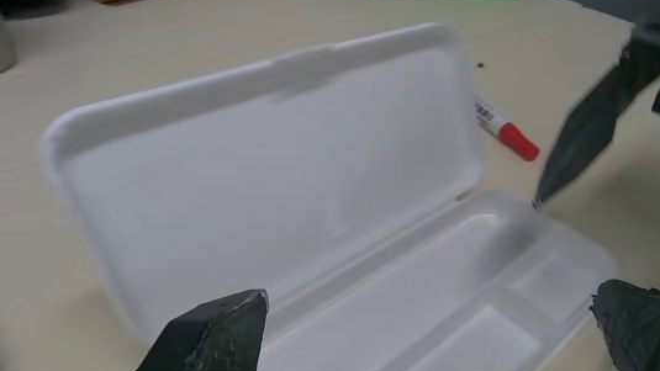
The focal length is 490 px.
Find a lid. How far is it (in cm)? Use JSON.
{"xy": [215, 185], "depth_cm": 17.8}
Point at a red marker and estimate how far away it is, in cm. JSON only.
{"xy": [506, 130], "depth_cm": 32.9}
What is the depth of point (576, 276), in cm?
24.5
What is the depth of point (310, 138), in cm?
20.2
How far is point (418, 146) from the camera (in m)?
0.245
